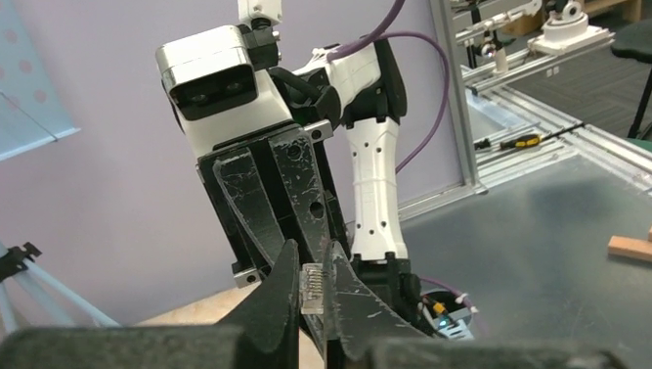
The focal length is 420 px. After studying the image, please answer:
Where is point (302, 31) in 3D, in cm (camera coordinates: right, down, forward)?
(-4.0, -25.8, 72.2)

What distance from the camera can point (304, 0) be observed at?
0.70 m

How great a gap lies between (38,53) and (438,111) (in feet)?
2.30

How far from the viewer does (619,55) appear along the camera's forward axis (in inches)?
68.39

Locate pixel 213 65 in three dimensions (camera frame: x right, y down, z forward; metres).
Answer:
(-0.052, -0.055, 0.195)

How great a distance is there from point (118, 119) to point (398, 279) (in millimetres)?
552

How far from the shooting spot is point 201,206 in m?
0.83

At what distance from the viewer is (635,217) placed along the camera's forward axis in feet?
2.22

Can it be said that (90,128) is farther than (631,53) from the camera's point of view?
No

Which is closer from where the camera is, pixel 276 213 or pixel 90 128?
pixel 276 213

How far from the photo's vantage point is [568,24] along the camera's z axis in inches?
48.51

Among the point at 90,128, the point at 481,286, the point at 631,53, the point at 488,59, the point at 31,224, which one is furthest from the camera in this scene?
the point at 631,53

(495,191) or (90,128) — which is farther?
(495,191)

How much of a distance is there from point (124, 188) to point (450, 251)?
61.5cm

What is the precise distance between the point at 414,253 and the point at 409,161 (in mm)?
194

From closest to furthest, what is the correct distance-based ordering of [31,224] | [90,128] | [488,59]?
[90,128]
[31,224]
[488,59]

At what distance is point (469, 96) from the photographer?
1259 millimetres

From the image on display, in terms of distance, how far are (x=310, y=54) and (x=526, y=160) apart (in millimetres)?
511

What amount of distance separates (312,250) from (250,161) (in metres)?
0.06

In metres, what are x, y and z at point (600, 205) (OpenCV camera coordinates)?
(0.468, 0.035, 0.726)

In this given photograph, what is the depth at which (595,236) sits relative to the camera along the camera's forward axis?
2.200 ft

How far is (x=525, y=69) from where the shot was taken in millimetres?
1250

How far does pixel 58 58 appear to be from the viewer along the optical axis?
678 mm
